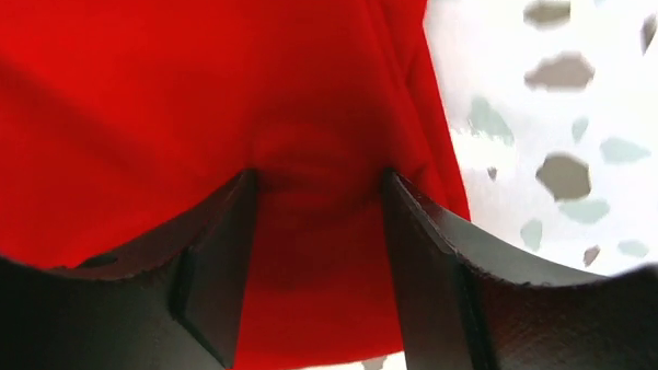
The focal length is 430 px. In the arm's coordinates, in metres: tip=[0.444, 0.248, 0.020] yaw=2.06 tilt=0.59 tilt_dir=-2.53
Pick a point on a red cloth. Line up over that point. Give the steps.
Red cloth: pixel (180, 24)
Where the gripper would land: (317, 182)
Error right in the image ~ -0.043 m
Error up in the image ~ 0.053 m
Image right, in the arm's axes = (cos(yaw), sin(yaw)) = (cos(2.06), sin(2.06)) = (-0.470, 0.883)
Image up, in the arm's axes = (-sin(yaw), cos(yaw)) = (-0.883, -0.470)
Move = error right * image right + error up * image up = -0.043 * (-0.470, 0.883) + 0.053 * (-0.883, -0.470) = (-0.027, -0.063) m
Target = tip + move = (0.444, 0.248) + (-0.027, -0.063) = (0.417, 0.185) m
Length of the move = sqrt((-0.027)**2 + (-0.063)**2) = 0.069 m
Lined up already (within 0.02 m)? 0.069 >= 0.02, so no
